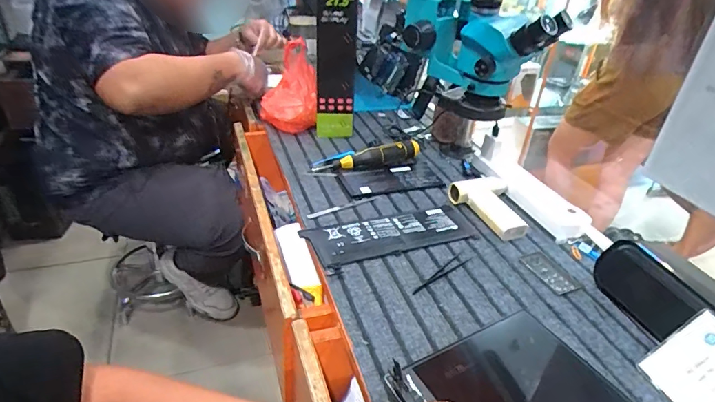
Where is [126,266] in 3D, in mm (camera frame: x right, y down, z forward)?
(-853, 243, 1609)

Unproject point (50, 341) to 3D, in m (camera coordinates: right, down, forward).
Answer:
(-0.249, 0.114, 0.354)

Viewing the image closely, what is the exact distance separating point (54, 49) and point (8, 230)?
1.176 metres

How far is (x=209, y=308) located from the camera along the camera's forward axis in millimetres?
1486

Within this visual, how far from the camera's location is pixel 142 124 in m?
1.138

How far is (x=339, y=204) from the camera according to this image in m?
0.750

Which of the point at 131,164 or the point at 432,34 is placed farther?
the point at 131,164

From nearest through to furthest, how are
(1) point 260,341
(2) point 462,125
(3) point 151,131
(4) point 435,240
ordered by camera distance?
(4) point 435,240 < (2) point 462,125 < (3) point 151,131 < (1) point 260,341

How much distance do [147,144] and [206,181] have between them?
21.0 cm

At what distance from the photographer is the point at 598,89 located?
145.3cm

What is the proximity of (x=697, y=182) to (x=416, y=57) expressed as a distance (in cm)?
75.0

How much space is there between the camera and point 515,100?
180.1 cm

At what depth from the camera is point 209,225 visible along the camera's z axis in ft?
3.569

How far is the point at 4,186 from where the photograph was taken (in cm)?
170.2

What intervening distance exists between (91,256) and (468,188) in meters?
1.638

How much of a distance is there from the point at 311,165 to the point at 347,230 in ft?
0.744

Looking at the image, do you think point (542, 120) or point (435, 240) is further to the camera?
point (542, 120)

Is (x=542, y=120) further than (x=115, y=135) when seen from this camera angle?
Yes

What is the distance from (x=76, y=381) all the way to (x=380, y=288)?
34.8cm

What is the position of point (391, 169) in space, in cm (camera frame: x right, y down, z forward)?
(6.8, -6.2, 86.4)

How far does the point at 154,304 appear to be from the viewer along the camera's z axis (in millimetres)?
1547

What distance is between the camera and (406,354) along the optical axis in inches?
19.37

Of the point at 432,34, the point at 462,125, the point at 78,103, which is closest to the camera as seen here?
the point at 432,34
